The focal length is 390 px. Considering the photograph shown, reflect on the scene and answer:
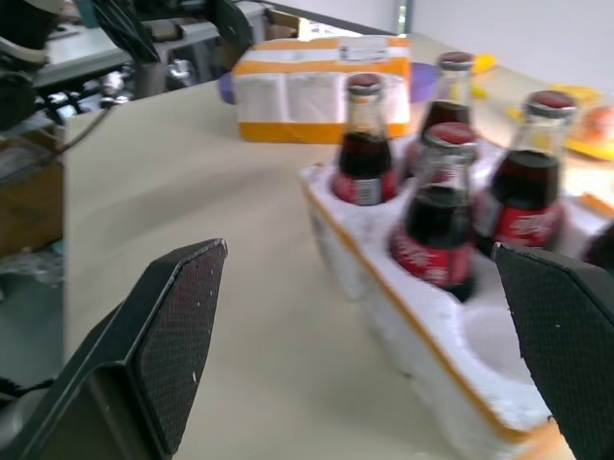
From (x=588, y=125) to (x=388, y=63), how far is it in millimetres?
261

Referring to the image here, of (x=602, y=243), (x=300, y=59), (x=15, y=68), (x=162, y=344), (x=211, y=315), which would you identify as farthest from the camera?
(x=300, y=59)

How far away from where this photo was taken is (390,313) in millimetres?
251

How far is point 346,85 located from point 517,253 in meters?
0.221

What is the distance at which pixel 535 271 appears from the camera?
84 millimetres

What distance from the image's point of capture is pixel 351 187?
30.3cm

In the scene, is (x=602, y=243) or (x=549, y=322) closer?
(x=549, y=322)

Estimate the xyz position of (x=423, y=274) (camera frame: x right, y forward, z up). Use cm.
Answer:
(7.6, 25.0, -2.9)

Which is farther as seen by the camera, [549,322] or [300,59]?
[300,59]

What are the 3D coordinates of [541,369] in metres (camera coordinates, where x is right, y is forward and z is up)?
(0.049, 0.081, -0.029)

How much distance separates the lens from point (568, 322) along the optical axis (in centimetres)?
7.2

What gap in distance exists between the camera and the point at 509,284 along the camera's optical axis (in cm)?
9.6

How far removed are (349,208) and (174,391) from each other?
248mm

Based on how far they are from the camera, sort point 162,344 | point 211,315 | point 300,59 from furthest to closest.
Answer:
point 300,59, point 211,315, point 162,344

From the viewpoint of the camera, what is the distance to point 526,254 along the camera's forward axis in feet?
0.289

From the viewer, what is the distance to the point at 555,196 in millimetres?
242

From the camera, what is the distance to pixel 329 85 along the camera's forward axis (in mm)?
518

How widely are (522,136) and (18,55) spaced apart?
0.419m

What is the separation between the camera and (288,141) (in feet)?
1.927

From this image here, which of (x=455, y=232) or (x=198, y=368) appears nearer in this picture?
(x=198, y=368)

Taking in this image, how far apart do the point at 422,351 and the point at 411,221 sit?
0.079 metres

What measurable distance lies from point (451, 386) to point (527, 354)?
0.458 ft

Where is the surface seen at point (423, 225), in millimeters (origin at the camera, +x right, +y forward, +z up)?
(71, 235, 3)
